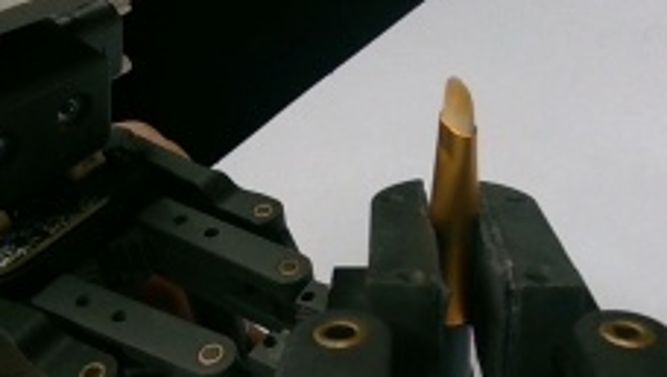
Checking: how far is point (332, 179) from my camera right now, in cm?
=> around 43.1 cm
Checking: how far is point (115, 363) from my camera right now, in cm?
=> around 12.5 cm
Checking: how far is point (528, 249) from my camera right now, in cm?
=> around 8.2 cm
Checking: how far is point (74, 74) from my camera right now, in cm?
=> around 15.0 cm
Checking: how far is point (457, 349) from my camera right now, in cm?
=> around 9.6 cm
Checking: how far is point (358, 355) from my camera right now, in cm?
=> around 6.6 cm
